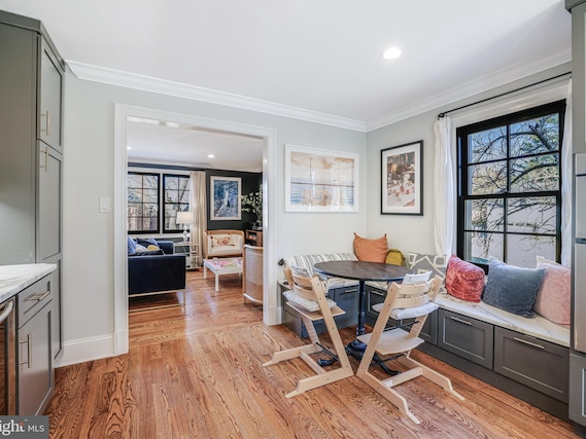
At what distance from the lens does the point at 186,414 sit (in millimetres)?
1969

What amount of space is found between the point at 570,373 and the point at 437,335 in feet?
3.27

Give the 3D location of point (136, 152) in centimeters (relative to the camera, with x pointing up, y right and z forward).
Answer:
(135, -314, 617)

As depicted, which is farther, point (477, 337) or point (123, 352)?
point (123, 352)

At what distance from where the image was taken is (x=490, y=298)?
239cm

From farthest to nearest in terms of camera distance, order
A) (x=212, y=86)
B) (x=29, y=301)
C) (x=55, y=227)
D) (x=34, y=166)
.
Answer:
1. (x=212, y=86)
2. (x=55, y=227)
3. (x=34, y=166)
4. (x=29, y=301)

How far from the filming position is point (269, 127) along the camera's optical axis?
11.3 ft

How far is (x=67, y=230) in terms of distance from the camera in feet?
8.62

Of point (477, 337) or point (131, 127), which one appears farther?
point (131, 127)

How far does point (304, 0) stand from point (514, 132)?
217cm

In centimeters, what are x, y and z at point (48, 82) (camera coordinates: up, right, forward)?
(99, -176, 225)

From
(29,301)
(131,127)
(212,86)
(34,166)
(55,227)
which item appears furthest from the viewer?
(131,127)

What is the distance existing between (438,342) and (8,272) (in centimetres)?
310

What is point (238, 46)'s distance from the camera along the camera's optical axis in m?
2.26

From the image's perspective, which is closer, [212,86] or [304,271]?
[304,271]

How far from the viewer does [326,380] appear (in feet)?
7.39

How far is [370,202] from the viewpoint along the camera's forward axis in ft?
13.4

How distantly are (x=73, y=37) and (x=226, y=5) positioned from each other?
1226 mm

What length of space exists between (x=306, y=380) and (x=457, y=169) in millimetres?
2495

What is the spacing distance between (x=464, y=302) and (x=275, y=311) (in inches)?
78.4

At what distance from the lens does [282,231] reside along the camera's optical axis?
3.56m

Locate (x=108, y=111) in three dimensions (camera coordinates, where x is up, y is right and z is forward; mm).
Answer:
(965, -1637, 2746)

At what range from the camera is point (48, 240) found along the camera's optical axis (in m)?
2.28
